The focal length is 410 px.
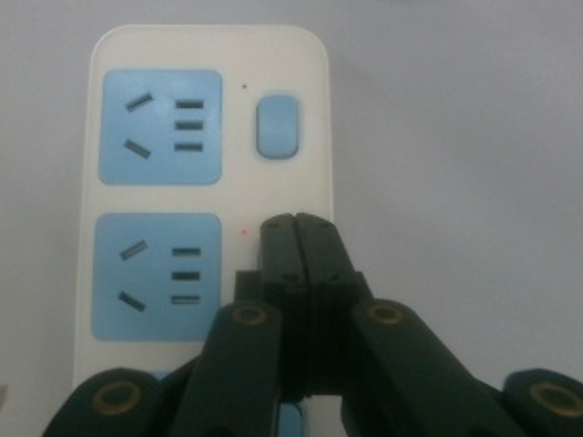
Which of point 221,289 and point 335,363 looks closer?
point 335,363

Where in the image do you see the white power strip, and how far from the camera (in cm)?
(141, 196), 11.1 cm

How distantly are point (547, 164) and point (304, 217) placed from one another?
0.339 ft

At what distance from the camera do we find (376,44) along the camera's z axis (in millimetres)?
157

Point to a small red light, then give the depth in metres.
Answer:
[245, 228], 0.112 metres

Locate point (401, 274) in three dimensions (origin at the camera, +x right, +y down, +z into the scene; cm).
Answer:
(3.8, 1.9, 14.7)

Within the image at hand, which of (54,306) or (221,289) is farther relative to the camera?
(54,306)

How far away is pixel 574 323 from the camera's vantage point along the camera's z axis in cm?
15.1

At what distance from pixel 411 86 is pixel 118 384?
14.1 cm

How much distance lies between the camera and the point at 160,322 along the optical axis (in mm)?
107

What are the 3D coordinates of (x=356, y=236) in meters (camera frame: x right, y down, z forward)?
(0.022, 0.006, 0.147)

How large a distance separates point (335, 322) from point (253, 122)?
63mm

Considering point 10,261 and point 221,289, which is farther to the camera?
point 10,261

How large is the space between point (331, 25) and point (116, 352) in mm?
134

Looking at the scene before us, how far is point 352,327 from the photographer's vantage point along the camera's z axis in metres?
0.072

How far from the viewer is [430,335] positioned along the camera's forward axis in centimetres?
6.8

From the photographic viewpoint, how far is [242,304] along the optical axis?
74 mm

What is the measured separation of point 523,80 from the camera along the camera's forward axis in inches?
6.36

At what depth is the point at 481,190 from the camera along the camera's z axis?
0.505 ft
